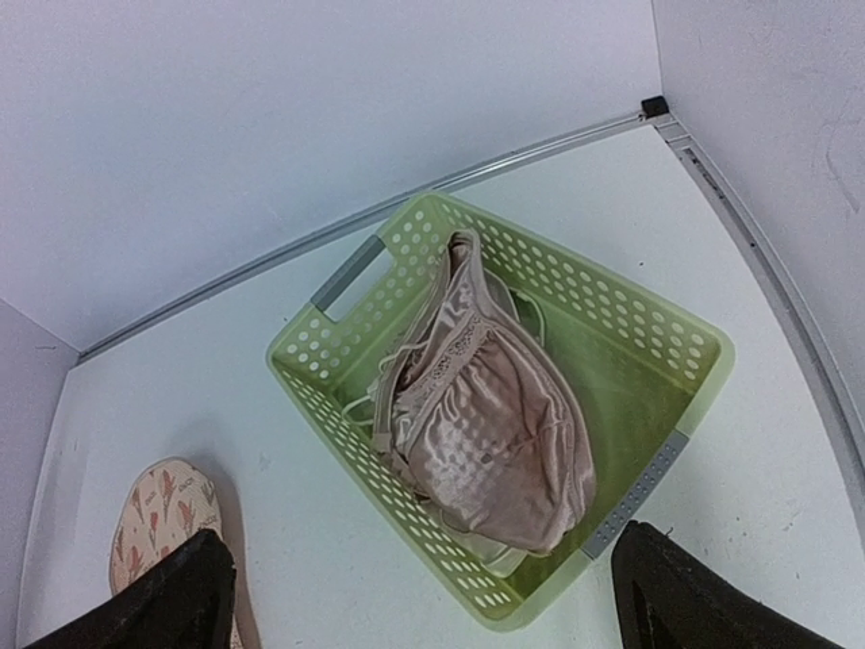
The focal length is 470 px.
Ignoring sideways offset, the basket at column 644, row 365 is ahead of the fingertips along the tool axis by 8.3 inches.
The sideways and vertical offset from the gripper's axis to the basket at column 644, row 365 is 6.5 inches to the right and 3.1 inches down.
